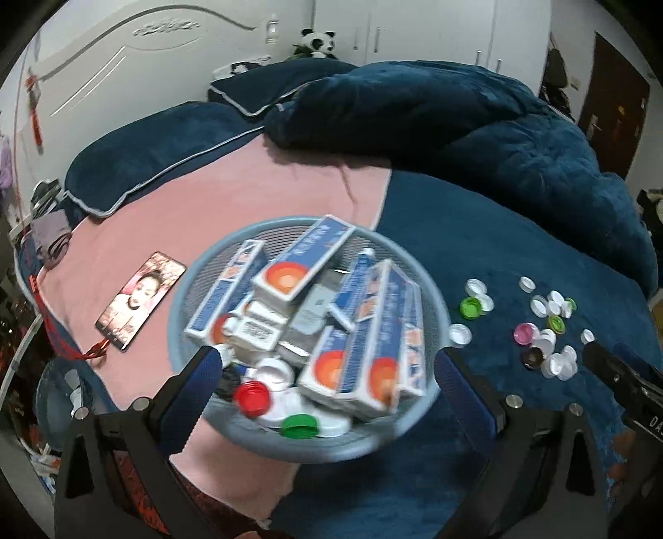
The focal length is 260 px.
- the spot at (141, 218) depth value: 36.7 cm
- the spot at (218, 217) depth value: 40.7 cm
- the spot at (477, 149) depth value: 51.5 cm
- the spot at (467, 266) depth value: 37.1 cm
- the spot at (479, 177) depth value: 55.0 cm
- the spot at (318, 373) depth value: 16.9 cm
